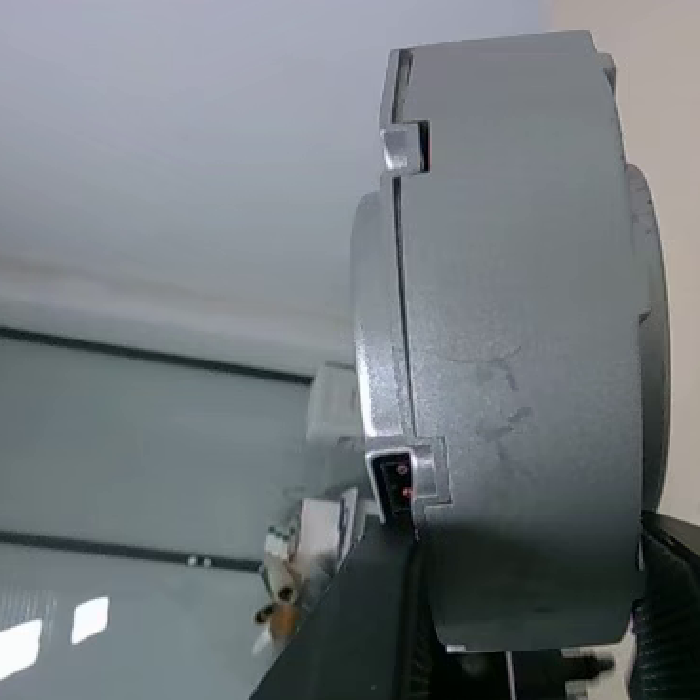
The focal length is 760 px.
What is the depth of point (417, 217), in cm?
8.5
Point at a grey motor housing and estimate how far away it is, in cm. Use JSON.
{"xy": [508, 290], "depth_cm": 8.4}
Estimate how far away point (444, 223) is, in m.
0.085
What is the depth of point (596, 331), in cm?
8.2
